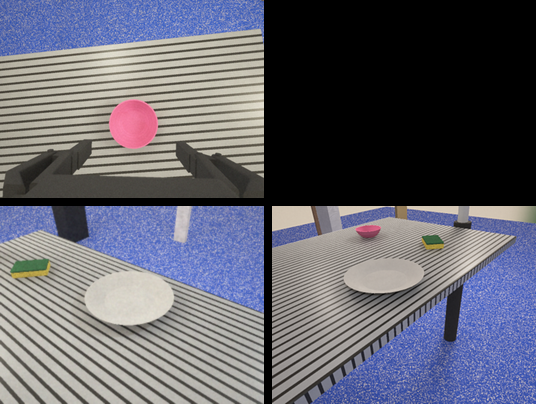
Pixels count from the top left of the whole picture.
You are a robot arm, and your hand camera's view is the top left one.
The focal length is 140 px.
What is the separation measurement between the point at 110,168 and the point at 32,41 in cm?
139.2

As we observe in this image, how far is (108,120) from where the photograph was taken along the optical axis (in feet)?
1.227

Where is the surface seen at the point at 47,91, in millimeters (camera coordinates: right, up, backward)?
(-236, 22, -388)

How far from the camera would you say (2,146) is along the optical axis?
0.381 metres

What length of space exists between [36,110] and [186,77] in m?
0.421

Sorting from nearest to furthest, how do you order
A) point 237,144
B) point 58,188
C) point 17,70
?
point 58,188, point 237,144, point 17,70

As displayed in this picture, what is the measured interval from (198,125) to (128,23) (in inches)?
44.71

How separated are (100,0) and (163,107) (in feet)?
4.278

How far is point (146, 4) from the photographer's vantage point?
1.217 meters

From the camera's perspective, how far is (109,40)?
1205mm

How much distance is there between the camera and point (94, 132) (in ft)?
1.223

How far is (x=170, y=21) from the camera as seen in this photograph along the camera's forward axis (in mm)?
1194

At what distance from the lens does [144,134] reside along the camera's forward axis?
0.354 meters

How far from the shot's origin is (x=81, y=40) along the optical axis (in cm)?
121.7

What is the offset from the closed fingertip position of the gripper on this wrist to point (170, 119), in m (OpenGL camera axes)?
(0.099, 0.002, -0.207)

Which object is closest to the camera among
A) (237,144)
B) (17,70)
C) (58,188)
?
(58,188)

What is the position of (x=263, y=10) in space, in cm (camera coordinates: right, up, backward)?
(110.1, 74.1, -116.4)

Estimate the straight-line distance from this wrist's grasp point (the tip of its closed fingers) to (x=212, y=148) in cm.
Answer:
29.2

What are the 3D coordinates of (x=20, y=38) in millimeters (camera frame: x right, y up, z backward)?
(-996, 545, -1246)

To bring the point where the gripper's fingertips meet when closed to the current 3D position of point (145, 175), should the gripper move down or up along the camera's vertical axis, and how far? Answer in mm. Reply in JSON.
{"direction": "down", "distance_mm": 140}

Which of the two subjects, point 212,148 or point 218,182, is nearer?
point 218,182

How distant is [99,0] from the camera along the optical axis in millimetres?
1240

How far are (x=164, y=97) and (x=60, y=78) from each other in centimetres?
29.5

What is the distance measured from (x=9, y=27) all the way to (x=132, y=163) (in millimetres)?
1646

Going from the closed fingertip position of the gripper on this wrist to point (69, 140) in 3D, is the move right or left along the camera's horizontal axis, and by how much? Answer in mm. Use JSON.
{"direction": "left", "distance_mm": 171}

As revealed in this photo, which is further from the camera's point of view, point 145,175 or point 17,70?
point 17,70

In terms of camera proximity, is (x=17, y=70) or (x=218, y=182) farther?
(x=17, y=70)
